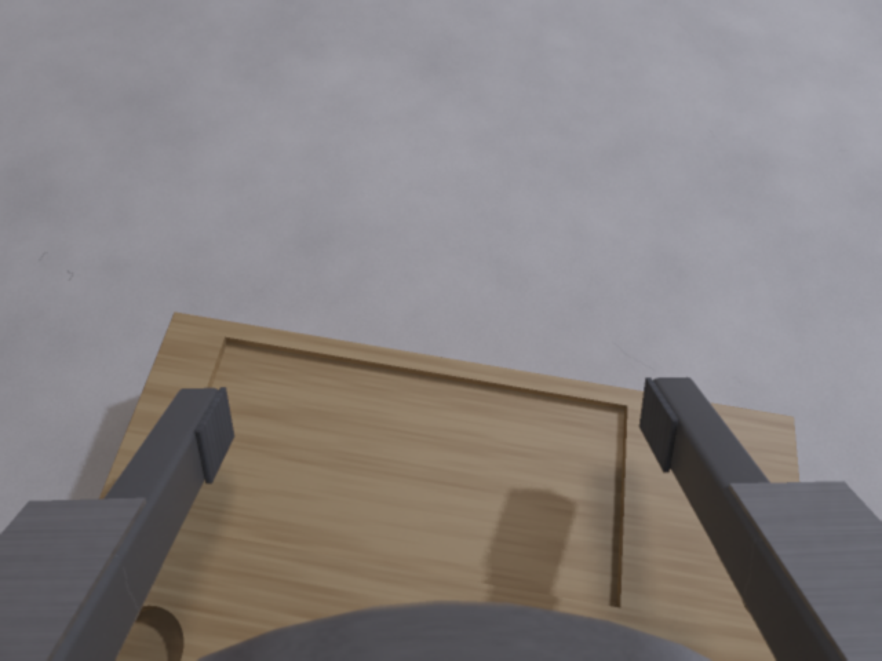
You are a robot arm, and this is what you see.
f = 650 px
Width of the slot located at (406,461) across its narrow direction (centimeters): 5.3 cm
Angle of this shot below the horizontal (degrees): 63 degrees
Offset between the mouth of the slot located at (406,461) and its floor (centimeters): 0.3 cm
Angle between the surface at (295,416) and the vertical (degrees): 90 degrees
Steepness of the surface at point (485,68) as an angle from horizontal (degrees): 0 degrees
